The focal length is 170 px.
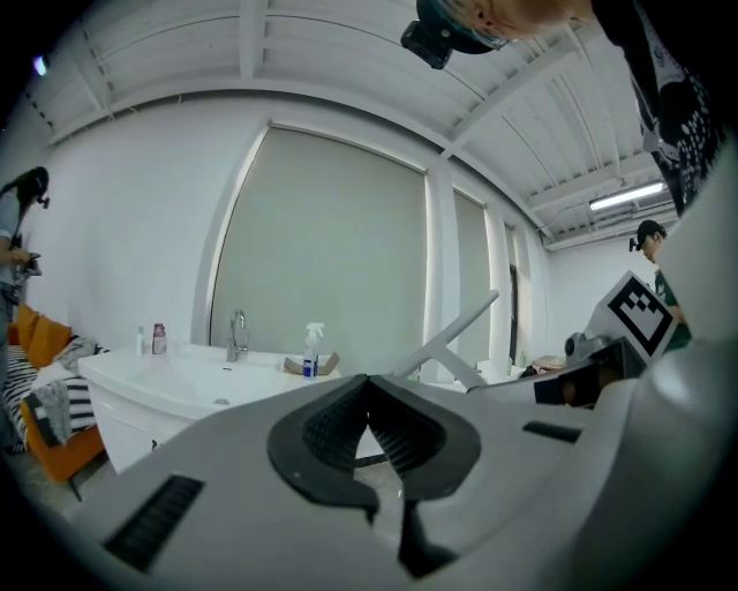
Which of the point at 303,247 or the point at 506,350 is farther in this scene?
the point at 506,350

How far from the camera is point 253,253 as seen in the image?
0.969m

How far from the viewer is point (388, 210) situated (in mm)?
1387

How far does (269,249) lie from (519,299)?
10.626ft

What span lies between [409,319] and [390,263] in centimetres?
47.1

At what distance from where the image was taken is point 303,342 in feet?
3.444

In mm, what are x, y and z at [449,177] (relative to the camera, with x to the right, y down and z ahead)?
(836, -1222, 1545)

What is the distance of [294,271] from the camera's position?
106.5cm

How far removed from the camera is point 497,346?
67.41 inches

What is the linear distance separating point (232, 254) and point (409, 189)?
1.575 metres

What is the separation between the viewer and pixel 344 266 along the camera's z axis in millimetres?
1199

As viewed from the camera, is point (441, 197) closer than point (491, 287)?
Yes

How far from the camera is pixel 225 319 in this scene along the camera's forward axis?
0.873 m

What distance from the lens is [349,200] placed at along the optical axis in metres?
1.259

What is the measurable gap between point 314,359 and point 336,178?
1310 mm

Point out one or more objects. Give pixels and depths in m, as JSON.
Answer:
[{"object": "squeegee", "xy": [445, 341], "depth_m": 0.190}]

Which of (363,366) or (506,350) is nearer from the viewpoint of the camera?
(363,366)

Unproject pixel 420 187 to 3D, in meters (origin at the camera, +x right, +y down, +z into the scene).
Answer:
(0.511, -1.069, 1.570)
